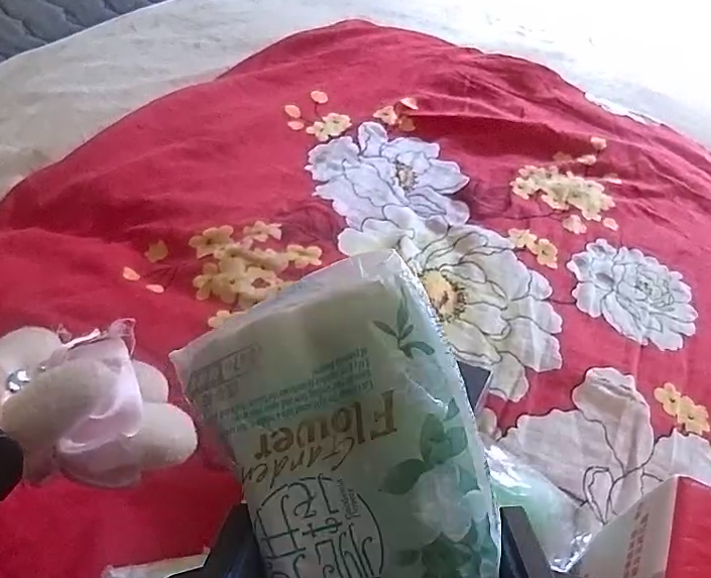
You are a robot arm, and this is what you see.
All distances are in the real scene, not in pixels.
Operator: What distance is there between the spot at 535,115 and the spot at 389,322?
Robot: 54.0cm
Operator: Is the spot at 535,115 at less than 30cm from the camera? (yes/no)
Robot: No
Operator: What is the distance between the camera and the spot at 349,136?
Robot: 53.6cm
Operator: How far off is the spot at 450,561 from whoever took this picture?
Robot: 9.5cm
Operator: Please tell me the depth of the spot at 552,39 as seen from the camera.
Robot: 81.1cm
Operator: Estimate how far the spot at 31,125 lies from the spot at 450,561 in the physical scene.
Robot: 56.2cm
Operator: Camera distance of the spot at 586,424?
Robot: 32.8cm
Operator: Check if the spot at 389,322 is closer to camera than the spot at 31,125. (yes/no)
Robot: Yes
